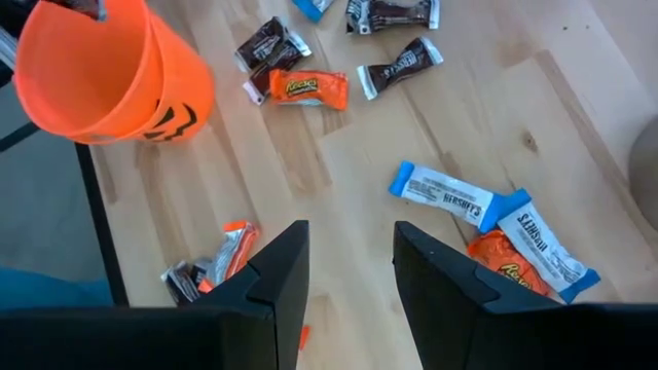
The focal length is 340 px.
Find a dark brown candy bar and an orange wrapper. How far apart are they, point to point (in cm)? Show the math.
Dark brown candy bar: pixel (418, 57), depth: about 30.0 cm
Orange wrapper: pixel (304, 87), depth: about 32.2 cm
Offset across the image: about 10.6 cm
Depth offset = 32.2 - 30.0 = 2.2 cm
Total distance = sqrt(offset across the image^2 + depth offset^2) = sqrt(10.6^2 + 2.2^2) = 10.8 cm
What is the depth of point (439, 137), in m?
0.302
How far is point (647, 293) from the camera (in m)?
0.249
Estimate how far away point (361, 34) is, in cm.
33.2
